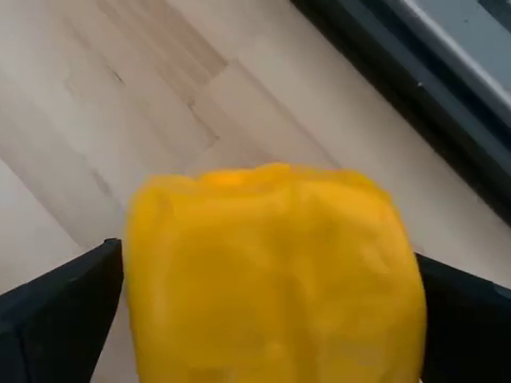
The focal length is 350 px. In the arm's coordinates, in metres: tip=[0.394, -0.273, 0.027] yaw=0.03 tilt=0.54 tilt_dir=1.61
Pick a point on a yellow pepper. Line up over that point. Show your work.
Yellow pepper: at (268, 265)
Spot straight below the gripper: (252, 252)
Gap right in the picture ≈ 0.000 m
Gap up in the picture ≈ -0.003 m
Picture right, in the arm's axes = (cos(yaw), sin(yaw)) = (cos(0.03), sin(0.03)) = (1.000, 0.030)
Picture up, in the arm's axes = (-sin(yaw), cos(yaw)) = (-0.030, 1.000)
Move = gap right × picture right + gap up × picture up = 0.000 × (1.000, 0.030) + (-0.003) × (-0.030, 1.000) = (0.000, -0.003) m
New position = tip + move = (0.394, -0.273) + (0.000, -0.003) = (0.394, -0.276) m
Length of the move = √(0.000² + (-0.003)²) = 0.003 m
Already lined up (within 0.02 m)? 0.003 < 0.02, so yes
